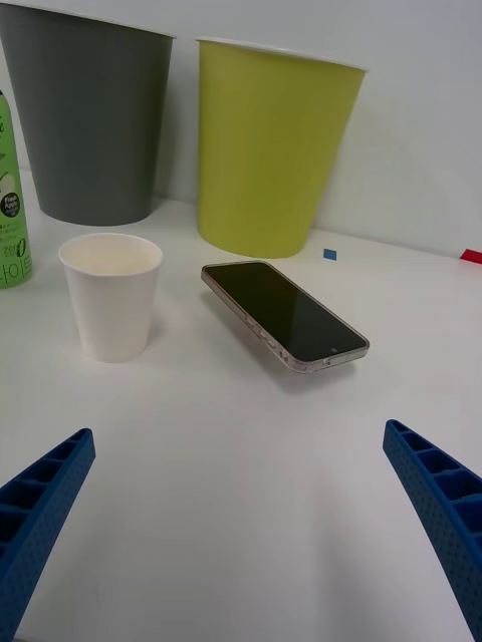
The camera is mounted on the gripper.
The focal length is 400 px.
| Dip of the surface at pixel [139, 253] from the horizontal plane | 79 degrees |
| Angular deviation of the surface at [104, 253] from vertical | 12 degrees |
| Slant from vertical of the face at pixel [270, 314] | 89 degrees |
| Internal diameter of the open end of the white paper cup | 6.5cm |
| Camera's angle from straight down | 58 degrees |
